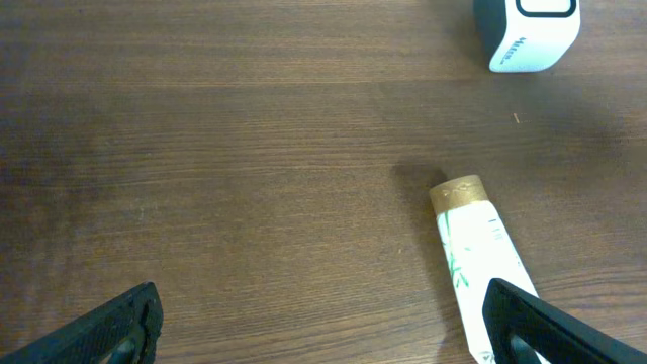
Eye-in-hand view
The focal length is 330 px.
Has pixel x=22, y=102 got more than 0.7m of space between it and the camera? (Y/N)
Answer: N
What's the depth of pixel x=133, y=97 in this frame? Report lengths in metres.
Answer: 0.345
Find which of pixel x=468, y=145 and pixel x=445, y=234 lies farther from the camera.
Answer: pixel x=468, y=145
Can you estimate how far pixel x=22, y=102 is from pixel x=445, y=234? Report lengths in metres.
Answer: 0.433
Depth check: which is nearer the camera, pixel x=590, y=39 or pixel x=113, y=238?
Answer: pixel x=113, y=238
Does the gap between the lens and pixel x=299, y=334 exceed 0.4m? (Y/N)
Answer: N
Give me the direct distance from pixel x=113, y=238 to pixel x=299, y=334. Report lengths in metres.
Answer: 0.186
